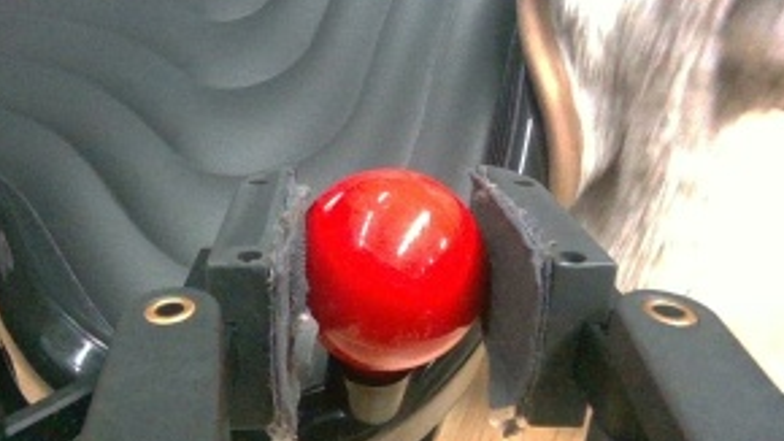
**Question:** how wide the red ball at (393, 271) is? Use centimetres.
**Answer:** 2.8 centimetres

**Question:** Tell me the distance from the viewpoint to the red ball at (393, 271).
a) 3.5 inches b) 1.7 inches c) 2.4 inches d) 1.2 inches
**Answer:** a

